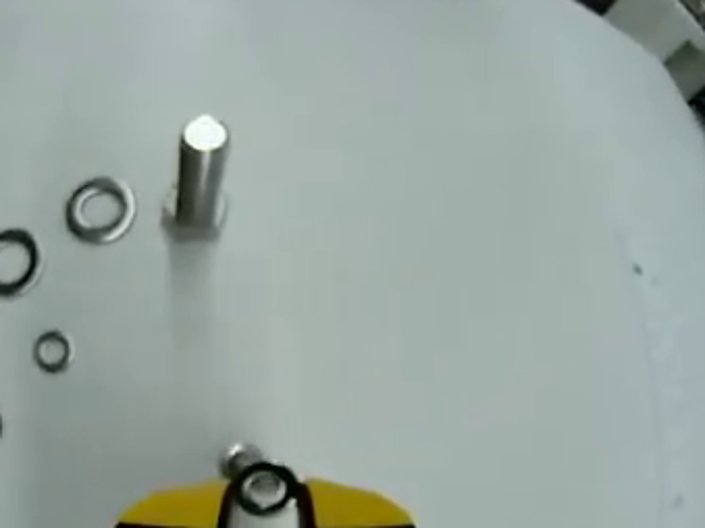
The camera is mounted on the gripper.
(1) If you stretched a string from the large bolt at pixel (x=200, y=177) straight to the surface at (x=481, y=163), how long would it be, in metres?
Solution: 0.211 metres
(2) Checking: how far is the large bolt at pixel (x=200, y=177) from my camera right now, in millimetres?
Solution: 164 millimetres
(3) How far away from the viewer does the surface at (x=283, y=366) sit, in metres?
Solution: 0.197 metres
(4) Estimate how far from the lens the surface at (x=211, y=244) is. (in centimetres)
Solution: 20.5 centimetres
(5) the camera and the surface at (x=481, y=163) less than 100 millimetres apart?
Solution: No
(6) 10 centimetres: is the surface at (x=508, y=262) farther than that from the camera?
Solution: Yes
